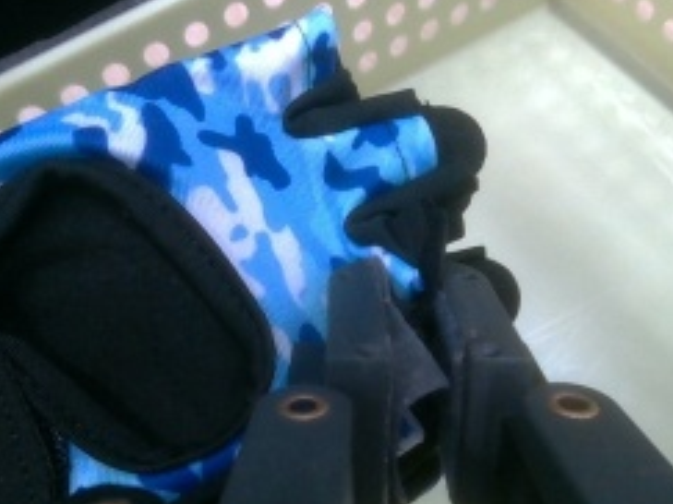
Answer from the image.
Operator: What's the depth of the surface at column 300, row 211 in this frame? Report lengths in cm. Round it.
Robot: Around 9 cm.
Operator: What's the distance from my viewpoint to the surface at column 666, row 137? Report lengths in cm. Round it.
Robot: Looks like 24 cm.
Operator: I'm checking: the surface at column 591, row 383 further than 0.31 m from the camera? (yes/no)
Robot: No
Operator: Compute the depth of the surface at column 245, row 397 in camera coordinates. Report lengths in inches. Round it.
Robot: Around 3 in.
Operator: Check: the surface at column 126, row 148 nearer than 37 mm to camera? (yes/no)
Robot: No
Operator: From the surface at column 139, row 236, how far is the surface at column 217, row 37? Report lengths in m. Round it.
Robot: My estimate is 0.14 m.
